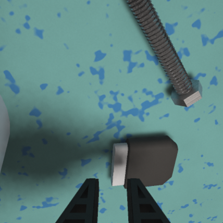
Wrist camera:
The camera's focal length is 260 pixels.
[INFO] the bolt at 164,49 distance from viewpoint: 4.9 inches
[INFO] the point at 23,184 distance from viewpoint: 6.6 inches
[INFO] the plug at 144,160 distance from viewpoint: 6.3 inches
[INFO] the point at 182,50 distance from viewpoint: 5.5 inches
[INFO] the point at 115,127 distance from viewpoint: 6.2 inches
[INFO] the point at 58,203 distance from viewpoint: 7.2 inches
